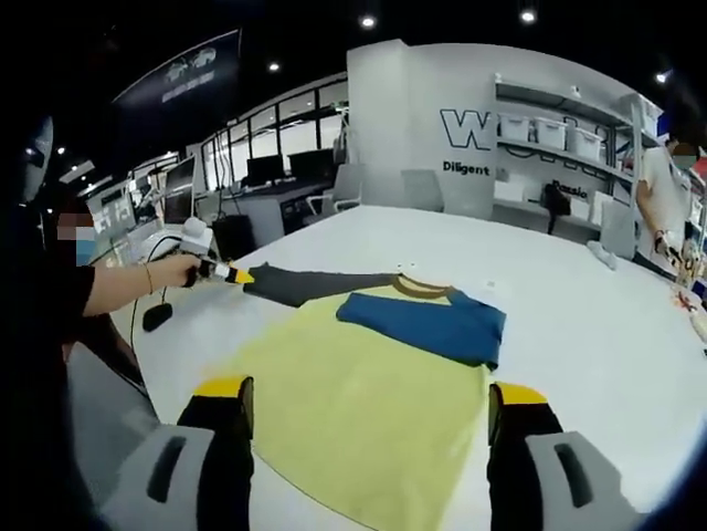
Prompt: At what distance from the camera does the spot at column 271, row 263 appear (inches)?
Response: 25 in

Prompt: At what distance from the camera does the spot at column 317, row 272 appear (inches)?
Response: 22 in

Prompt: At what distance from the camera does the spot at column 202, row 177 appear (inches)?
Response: 193 in

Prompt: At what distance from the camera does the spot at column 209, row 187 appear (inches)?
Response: 200 in

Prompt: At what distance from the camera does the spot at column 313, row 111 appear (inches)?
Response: 121 in

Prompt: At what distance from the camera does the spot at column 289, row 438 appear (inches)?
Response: 8 in

